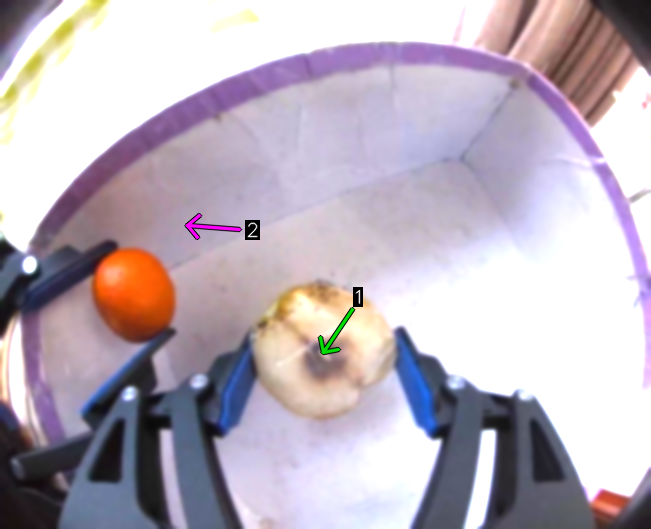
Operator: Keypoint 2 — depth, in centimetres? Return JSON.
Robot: {"estimate_cm": 12.6}
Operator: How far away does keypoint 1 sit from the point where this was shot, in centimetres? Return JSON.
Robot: {"estimate_cm": 9.5}
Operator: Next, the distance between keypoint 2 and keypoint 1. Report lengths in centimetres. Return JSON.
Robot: {"estimate_cm": 10.2}
